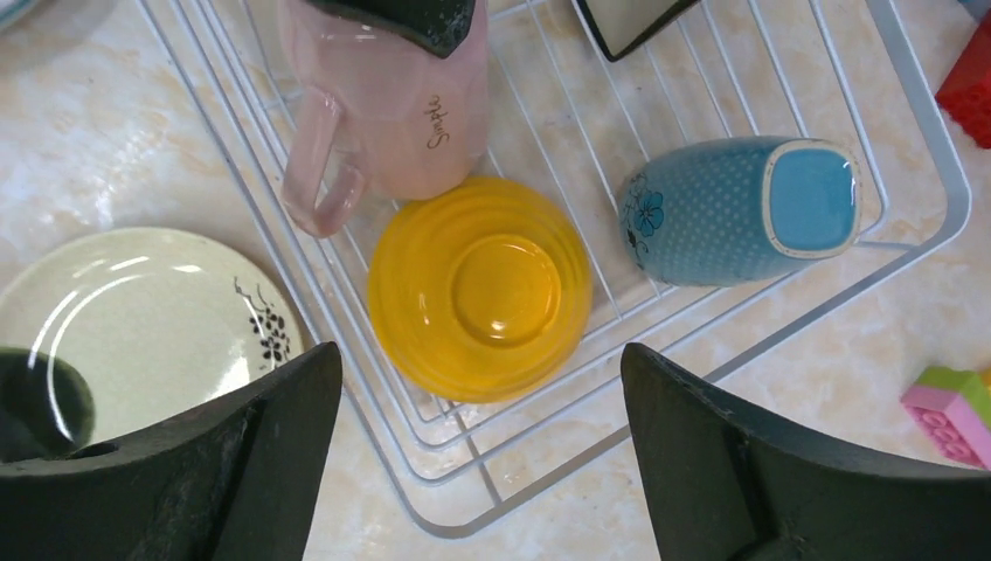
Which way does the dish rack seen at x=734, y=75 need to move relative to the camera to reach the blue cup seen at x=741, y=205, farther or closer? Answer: closer
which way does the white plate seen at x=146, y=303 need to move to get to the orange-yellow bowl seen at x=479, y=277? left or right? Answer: right
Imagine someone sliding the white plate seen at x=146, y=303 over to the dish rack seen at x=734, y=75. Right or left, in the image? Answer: right
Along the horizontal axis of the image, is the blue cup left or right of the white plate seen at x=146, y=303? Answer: right
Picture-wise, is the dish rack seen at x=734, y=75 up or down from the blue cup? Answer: up
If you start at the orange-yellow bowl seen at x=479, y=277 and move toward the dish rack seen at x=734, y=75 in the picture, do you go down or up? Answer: up
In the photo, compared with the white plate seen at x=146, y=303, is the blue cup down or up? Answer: up
